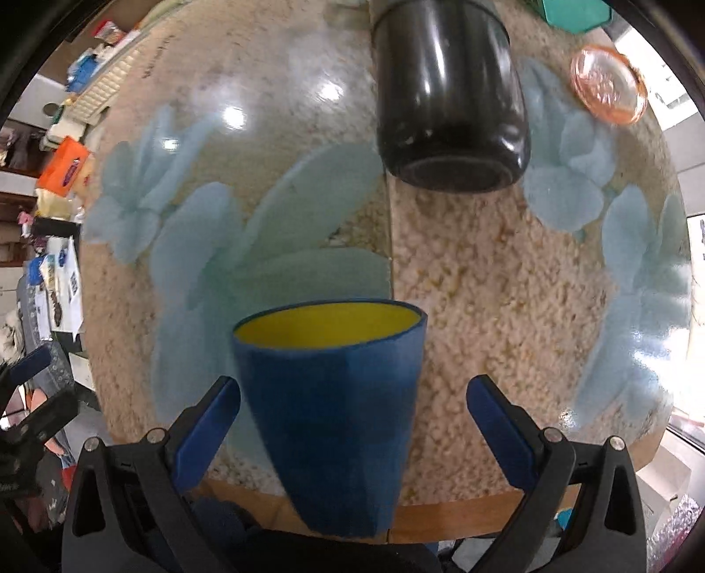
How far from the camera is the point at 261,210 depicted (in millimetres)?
144

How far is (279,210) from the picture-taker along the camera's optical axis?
0.14m

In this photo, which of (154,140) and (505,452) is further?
(154,140)

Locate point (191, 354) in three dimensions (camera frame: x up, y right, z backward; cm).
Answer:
(-3.8, -11.1, -15.8)

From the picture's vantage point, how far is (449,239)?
133 mm

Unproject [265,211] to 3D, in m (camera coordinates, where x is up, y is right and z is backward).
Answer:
(0.050, -0.051, -0.144)

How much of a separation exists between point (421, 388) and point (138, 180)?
0.873 feet

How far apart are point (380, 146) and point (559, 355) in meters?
0.15

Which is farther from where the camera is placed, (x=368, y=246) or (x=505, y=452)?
(x=368, y=246)

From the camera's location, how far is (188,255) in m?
0.15

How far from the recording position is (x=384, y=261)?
0.14 metres

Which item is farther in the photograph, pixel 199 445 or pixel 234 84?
pixel 234 84

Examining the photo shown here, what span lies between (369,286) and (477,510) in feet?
0.61

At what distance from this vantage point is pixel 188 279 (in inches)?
6.07

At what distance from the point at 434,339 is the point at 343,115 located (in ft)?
0.46

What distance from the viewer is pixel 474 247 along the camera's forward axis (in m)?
0.13

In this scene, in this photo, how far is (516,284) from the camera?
0.425 feet
